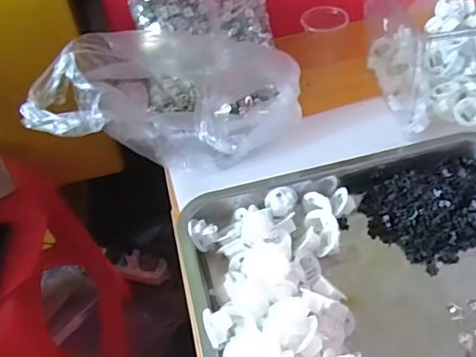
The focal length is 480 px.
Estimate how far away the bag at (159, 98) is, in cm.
58.2
